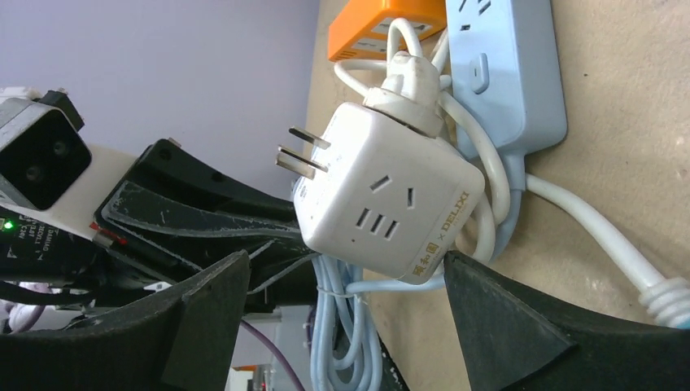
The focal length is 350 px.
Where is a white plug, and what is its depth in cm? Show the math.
Location: (389, 191)
Endpoints: (337, 257), (404, 124)
Size in pixels = √((404 − 337)² + (257 − 124)²) = 149 px
Physical size ≈ 5.3 cm
Distance = focal length × physical size ÷ size in pixels = 350 × 5.3 ÷ 149 = 12.4 cm
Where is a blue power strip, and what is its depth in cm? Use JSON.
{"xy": [504, 56], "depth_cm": 14.8}
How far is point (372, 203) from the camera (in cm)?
12.4
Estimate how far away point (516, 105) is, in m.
0.14
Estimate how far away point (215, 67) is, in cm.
60.4
